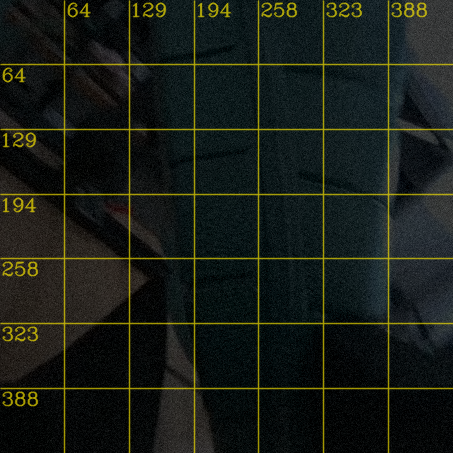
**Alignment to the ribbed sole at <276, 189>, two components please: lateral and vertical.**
right 1 cm; up 3 cm

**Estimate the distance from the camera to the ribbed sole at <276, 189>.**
roughly 8 cm

